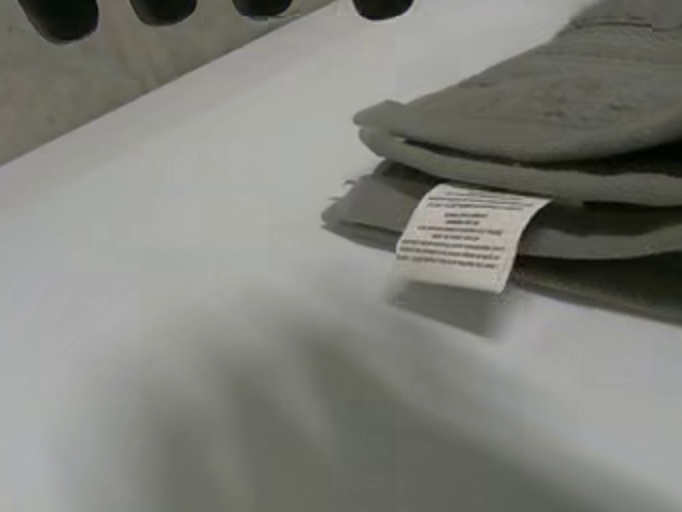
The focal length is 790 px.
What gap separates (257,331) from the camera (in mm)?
363

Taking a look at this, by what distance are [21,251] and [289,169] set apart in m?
0.17

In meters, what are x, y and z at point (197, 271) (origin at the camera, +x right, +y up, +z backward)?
(-0.075, -0.008, -0.418)

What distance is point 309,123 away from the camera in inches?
21.06

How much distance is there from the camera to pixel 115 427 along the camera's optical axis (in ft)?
1.10

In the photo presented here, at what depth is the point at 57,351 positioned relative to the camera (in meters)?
0.39

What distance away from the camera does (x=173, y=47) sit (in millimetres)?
678

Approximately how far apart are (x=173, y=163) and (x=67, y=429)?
0.795ft

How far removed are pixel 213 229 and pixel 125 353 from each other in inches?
3.94

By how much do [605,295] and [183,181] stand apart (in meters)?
0.30

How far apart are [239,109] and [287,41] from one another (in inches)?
5.13

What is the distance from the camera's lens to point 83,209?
0.52 meters

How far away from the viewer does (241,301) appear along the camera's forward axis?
0.39 m

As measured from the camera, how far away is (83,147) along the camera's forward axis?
61.5 cm

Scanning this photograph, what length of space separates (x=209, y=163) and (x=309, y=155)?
7.4cm

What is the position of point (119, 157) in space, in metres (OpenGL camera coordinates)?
(-0.159, 0.072, -0.577)

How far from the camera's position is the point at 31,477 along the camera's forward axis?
325 millimetres

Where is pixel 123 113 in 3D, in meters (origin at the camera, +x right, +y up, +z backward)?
(-0.177, 0.117, -0.654)
